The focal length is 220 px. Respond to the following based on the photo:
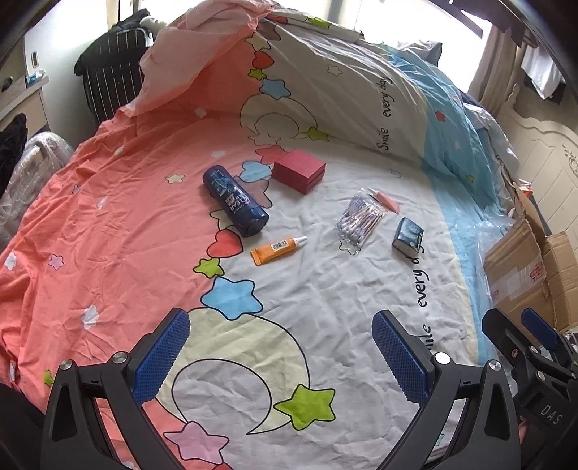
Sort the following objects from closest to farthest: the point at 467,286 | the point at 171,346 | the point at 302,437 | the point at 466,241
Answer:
the point at 171,346
the point at 302,437
the point at 467,286
the point at 466,241

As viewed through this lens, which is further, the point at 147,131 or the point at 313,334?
the point at 147,131

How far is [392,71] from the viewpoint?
34.6 centimetres

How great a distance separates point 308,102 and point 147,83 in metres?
0.37

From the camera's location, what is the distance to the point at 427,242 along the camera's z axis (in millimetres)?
315

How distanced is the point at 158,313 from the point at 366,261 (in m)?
0.26

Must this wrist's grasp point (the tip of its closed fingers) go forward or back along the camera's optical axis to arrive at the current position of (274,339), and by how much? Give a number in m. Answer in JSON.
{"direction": "forward", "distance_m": 0.082}

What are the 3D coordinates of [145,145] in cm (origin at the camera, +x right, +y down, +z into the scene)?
(-27.1, -20.5, 35.3)

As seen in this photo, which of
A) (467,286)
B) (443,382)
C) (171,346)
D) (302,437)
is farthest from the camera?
(467,286)

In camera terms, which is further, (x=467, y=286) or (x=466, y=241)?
(x=466, y=241)

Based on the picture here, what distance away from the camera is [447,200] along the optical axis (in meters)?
0.41

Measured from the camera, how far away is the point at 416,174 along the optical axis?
1.420 feet

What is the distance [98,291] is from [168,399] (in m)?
0.16

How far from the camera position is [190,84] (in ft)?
1.12

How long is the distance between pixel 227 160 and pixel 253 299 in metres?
0.24

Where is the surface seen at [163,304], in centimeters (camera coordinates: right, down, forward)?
(-12.8, 6.2, 21.5)

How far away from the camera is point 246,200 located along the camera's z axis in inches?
11.11

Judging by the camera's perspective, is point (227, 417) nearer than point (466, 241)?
Yes

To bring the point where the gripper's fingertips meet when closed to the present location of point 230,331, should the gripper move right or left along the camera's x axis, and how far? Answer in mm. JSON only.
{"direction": "left", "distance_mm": 51}

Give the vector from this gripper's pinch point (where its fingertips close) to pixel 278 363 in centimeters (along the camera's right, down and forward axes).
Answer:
(-0.2, 7.9, 6.9)

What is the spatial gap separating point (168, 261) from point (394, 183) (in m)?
0.41

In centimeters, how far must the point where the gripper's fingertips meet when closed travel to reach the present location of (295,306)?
10.7

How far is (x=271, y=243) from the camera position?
27.3cm

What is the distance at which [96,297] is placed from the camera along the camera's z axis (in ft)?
0.67

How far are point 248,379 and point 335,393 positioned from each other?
89 millimetres

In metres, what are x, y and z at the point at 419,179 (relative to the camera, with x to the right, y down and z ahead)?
(0.320, -0.157, 0.424)

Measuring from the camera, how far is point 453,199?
0.41 m
